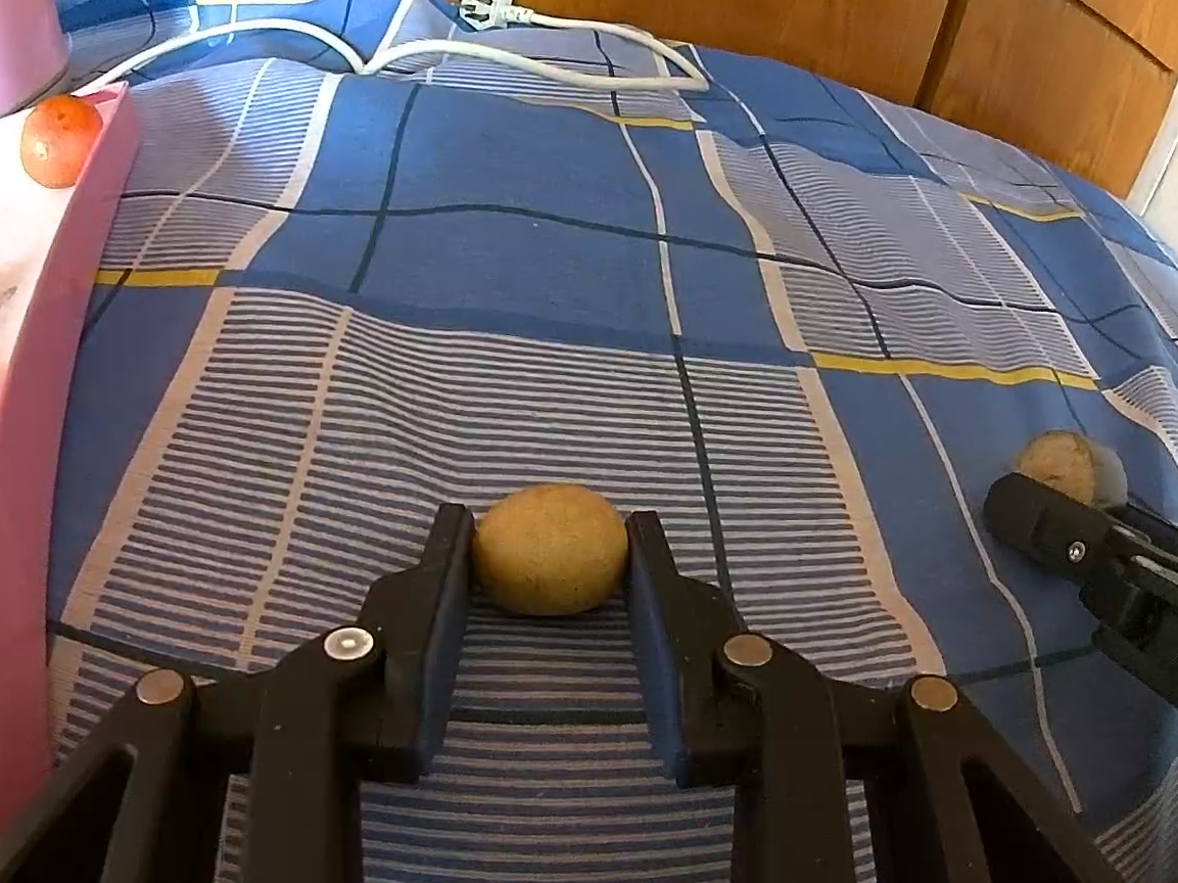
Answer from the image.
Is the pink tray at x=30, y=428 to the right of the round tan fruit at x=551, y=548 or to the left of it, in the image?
Left
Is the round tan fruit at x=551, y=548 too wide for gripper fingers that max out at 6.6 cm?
No
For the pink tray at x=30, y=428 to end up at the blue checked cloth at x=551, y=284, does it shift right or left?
Right
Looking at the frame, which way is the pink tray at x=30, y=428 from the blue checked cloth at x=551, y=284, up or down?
Down
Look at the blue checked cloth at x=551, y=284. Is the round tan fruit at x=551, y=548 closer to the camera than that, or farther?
Closer
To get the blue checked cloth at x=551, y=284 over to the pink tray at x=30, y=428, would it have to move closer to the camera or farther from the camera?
Closer
